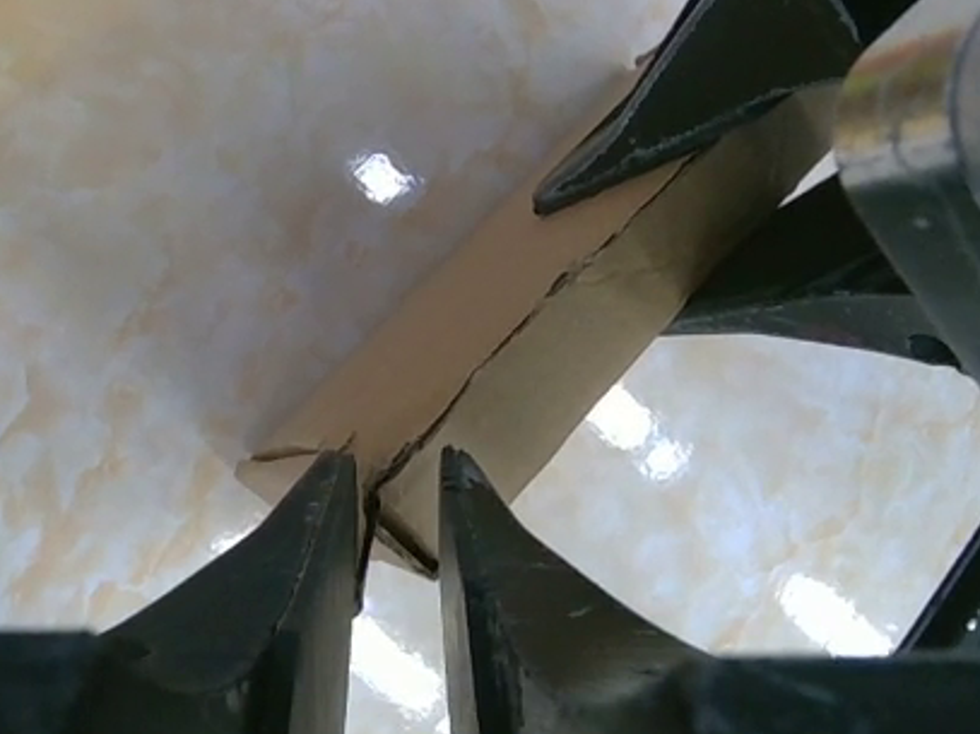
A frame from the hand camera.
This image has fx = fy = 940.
For the gripper to line itself up with the cardboard box at (x=518, y=333), does it need to move left or right? Right
Is the gripper's fingertip position short of the cardboard box at (x=518, y=333) after moving 4.8 centimeters forward? Yes or no? No
